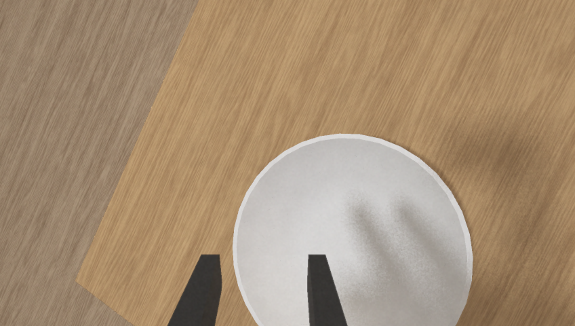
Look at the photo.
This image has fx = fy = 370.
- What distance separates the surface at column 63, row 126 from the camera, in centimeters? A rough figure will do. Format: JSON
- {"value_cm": 122}
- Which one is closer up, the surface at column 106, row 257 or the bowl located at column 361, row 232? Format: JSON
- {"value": "bowl located at column 361, row 232"}
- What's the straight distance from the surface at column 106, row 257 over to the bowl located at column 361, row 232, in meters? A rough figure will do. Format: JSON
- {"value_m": 0.24}
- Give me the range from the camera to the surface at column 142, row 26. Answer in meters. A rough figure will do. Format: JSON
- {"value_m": 1.16}
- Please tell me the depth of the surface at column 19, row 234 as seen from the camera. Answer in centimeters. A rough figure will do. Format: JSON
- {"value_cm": 124}
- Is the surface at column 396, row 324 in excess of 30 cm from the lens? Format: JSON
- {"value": false}
